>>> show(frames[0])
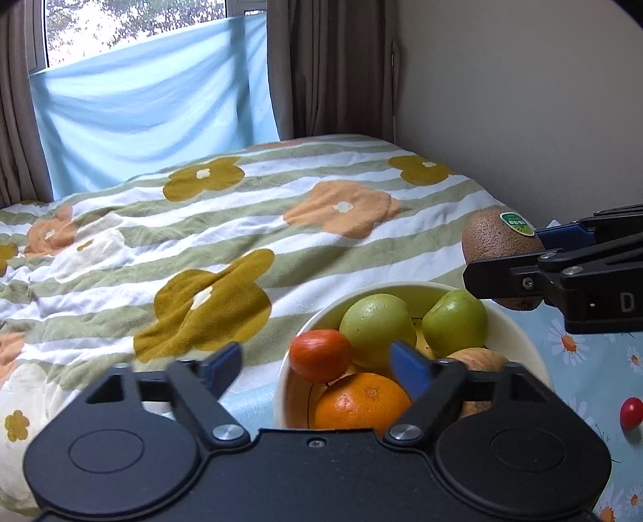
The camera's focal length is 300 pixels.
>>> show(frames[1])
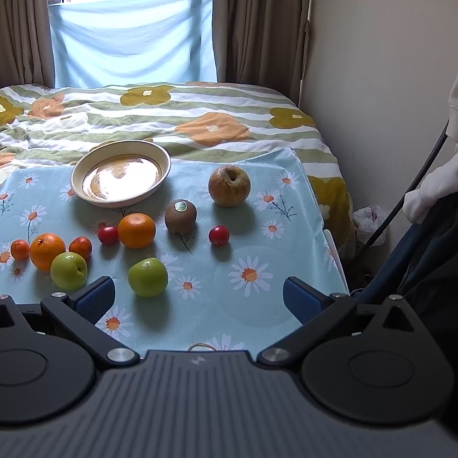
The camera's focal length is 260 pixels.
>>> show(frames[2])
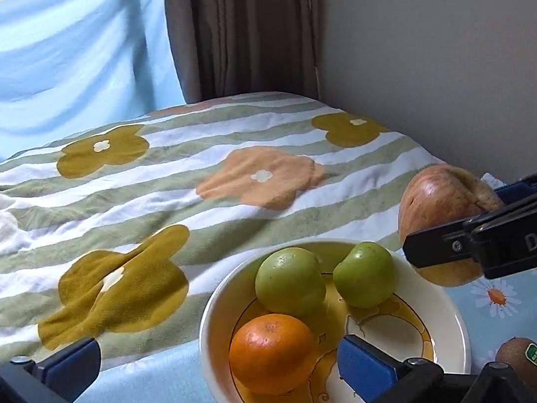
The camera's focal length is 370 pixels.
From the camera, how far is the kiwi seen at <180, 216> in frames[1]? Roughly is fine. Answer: Around 40 cm.
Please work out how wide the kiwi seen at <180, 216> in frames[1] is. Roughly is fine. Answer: Around 5 cm.
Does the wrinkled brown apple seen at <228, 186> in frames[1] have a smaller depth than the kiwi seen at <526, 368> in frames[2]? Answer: No.
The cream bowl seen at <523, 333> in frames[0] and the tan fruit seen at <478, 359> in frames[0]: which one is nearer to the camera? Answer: The tan fruit.
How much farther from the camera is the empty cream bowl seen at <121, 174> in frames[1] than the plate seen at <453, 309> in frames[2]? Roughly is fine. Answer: 27 cm.
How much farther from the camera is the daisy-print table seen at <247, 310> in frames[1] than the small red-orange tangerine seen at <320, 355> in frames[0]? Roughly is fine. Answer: 16 cm.
